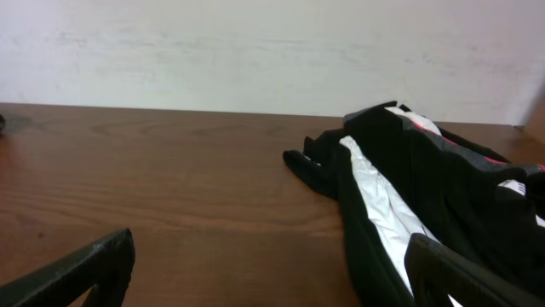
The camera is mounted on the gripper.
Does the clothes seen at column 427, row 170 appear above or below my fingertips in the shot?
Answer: In the shot, the clothes seen at column 427, row 170 is above the fingertips.
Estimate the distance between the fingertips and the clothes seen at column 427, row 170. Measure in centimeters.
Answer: Something like 36.0cm.
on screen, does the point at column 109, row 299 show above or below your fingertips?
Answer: In the picture, the point at column 109, row 299 is below the fingertips.
